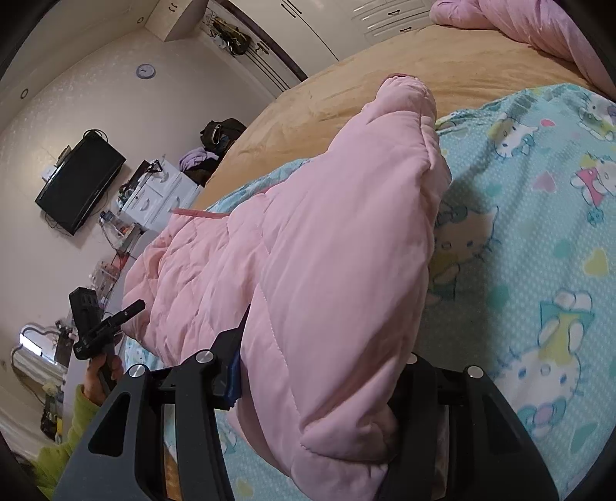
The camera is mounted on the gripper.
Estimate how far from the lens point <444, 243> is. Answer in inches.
8.1 in.
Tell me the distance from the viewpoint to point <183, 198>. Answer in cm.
164.9 cm.
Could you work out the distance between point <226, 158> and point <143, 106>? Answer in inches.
64.0 in.
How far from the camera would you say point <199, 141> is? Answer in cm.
212.9 cm.
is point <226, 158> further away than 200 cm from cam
No.
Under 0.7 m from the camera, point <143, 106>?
No.
